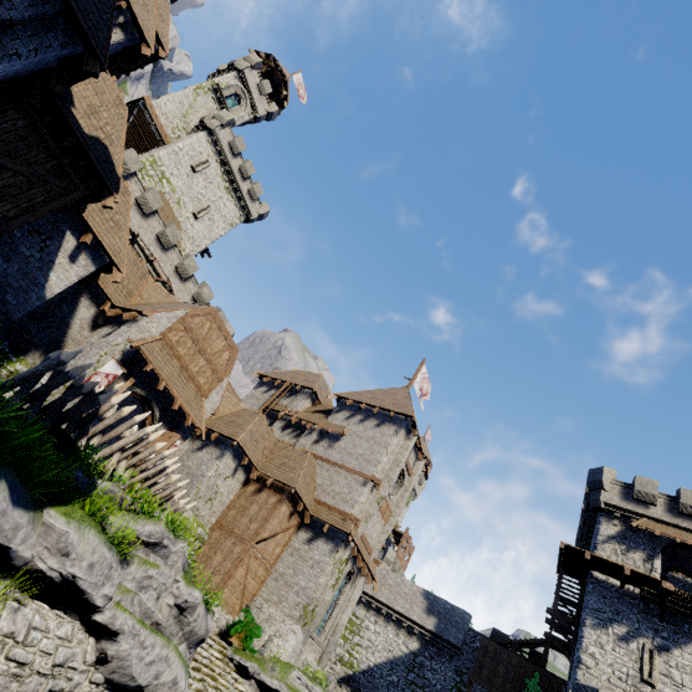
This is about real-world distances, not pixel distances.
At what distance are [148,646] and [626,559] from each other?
2934 cm

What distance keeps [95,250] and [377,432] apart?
20555 millimetres

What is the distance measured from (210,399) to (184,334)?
12.8 ft

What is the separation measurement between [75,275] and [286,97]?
4705cm

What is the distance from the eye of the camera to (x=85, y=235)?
1460 cm

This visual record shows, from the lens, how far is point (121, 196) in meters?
16.8

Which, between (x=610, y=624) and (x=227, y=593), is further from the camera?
(x=610, y=624)

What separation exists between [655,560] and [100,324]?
3547cm

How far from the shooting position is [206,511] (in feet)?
72.8

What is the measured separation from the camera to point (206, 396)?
68.4ft

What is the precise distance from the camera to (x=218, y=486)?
22.6 m

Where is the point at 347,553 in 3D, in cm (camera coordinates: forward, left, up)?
(2352, -2, -1214)

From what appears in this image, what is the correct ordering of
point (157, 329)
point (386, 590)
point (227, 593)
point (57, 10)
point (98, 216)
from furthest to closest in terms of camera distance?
point (386, 590), point (227, 593), point (157, 329), point (98, 216), point (57, 10)

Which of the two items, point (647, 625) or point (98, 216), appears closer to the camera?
point (98, 216)

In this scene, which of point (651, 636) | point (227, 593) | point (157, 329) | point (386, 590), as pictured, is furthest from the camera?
point (386, 590)

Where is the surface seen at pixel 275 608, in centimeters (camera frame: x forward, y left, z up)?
(2152, 385, -1406)

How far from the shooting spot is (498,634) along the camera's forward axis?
3471 centimetres

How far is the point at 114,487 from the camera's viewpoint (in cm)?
1057

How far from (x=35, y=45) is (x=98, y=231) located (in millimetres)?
7579

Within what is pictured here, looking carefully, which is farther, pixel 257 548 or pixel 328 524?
pixel 328 524

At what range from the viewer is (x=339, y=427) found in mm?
29609

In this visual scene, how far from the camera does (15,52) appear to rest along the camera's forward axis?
8013 millimetres

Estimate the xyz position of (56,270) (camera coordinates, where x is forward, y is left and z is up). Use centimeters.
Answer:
(1433, 1066, 279)
